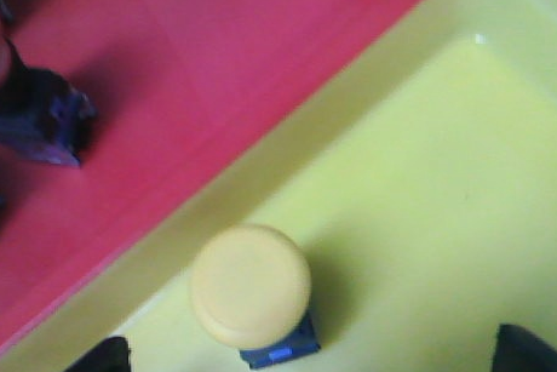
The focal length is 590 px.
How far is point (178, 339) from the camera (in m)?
0.25
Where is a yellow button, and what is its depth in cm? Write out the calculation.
Pixel: (248, 273)
Opposite edges: (250, 224), (250, 348)
Size in pixels = 348 - 224 = 124 px
Physical size ≈ 3.8 cm
Depth = focal length * physical size / size in pixels = 590 * 3.8 / 124 = 18.1 cm
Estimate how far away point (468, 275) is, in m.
0.25
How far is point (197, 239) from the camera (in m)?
0.26
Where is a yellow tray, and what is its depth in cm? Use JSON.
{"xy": [497, 170], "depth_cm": 26.1}
